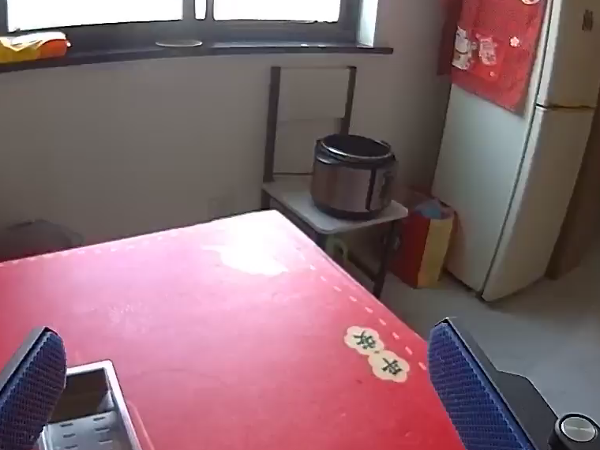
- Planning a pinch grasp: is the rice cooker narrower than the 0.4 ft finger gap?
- no
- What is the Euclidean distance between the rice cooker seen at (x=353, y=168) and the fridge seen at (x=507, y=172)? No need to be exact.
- 2 ft
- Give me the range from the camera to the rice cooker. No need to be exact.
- 5 ft
